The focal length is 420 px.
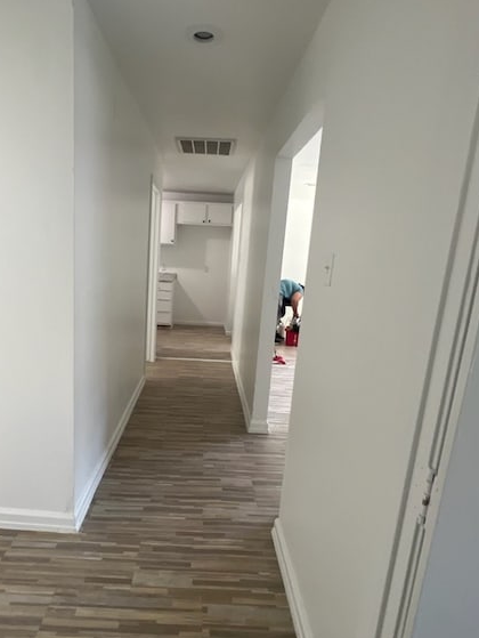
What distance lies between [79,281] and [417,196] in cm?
144

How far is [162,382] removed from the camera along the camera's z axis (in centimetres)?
437

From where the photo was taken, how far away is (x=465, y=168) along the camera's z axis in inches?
28.4

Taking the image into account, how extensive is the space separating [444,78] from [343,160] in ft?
2.10

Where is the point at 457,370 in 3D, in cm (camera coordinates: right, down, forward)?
(35, 9, 73)

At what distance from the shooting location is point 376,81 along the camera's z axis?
1219mm

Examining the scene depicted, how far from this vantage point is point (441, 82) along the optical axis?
2.85ft

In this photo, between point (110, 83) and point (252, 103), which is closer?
point (110, 83)

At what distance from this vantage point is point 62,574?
66.0 inches

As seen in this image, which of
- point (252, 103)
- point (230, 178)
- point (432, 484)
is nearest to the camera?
point (432, 484)

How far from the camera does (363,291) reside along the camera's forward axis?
4.01 feet

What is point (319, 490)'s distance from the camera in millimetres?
1475

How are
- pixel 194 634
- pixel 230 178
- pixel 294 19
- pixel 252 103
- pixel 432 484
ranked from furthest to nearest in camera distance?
pixel 230 178
pixel 252 103
pixel 294 19
pixel 194 634
pixel 432 484

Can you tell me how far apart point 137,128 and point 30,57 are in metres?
1.54

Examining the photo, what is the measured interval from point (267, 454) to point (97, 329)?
155cm

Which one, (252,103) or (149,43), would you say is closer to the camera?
(149,43)

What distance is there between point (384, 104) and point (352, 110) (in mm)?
286

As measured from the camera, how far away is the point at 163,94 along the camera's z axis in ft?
9.28

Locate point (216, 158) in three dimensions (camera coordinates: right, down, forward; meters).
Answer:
(-0.29, -1.76, 4.68)

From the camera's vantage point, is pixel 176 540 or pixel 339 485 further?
pixel 176 540

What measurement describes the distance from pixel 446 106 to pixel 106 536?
6.86ft

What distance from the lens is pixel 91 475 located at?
7.38ft

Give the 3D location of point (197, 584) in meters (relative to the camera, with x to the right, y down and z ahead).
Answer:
(-0.18, 1.13, 1.72)
